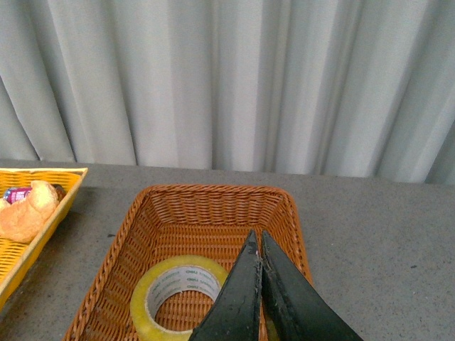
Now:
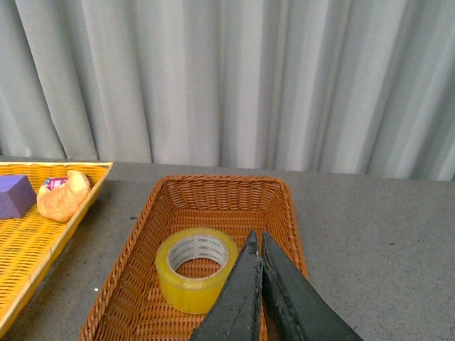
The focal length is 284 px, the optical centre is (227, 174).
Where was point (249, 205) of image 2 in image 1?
[247, 219]
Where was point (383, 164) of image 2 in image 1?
[396, 166]
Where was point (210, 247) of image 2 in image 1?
[201, 280]
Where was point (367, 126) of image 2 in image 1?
[381, 124]
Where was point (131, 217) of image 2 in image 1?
[109, 234]
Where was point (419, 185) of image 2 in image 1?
[437, 191]
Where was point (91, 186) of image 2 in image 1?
[60, 199]
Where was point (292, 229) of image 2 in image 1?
[300, 256]
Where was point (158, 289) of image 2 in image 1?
[135, 335]
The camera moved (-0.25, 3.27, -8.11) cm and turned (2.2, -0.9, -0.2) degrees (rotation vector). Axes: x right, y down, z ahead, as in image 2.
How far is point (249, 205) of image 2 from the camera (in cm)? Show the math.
Same point in image 1: (247, 219)
Lens distortion: small
Without the rotation = (247, 219) rotated by (-2.2, 0.9, 0.2) degrees = (251, 230)
Shift in y = 230 − 205 = 25 px
Pixels from centre = 230 − 174 = 56 px
Depth = (focal length × move down − pixels from centre × move ahead) / shift = (284 × 3.27 − 56 × (-8.11)) / 25 = (928.68 − (-454.16)) / 25 = 1382.84 / 25 = 55.3 cm
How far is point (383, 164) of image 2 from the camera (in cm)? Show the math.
Same point in image 1: (396, 166)
Lens distortion: small
Without the rotation = (396, 166) rotated by (-2.2, 0.9, 0.2) degrees = (402, 177)
Shift in x = 402 − 383 = 19 px
Pixels from centre = 402 − 227 = 175 px
Depth = (focal length × move right − pixels from centre × move ahead) / shift = (284 × (-0.25) − 175 × (-8.11)) / 19 = (-71 − (-1419.25)) / 19 = 1348.25 / 19 = 71.0 cm
